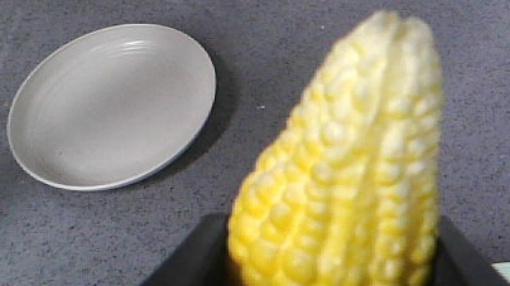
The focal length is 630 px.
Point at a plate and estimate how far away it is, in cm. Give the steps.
Location: (119, 100)
Edge pixels: (14, 156), (208, 59)
Apparent size = √((208 − 14)² + (156 − 59)²) = 217 px
True size ≈ 20.3 cm
Depth = focal length × true size ÷ apparent size = 630 × 20.3 ÷ 217 = 58.9 cm
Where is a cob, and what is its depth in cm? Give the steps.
Location: (332, 226)
Edge pixels: (232, 213), (436, 232)
Apparent size = √((436 − 232)² + (232 − 213)²) = 205 px
True size ≈ 3.5 cm
Depth = focal length × true size ÷ apparent size = 630 × 3.5 ÷ 205 = 10.8 cm
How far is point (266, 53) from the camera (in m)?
0.658
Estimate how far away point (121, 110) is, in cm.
63.5
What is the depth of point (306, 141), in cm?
10.2
